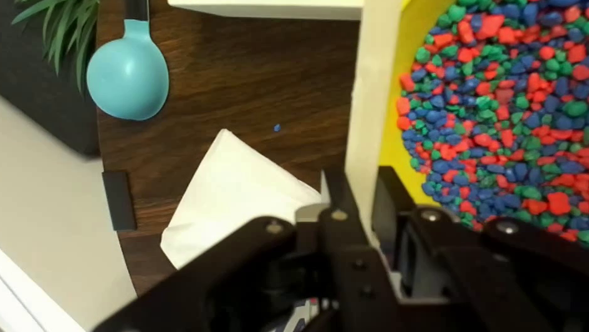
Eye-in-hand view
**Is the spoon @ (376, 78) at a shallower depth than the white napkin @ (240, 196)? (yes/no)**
yes

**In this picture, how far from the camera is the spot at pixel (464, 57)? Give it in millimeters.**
220

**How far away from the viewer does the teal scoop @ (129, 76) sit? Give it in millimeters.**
315

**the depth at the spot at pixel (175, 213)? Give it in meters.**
0.33

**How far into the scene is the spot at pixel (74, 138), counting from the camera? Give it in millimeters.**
1045

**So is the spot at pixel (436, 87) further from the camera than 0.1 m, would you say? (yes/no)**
yes

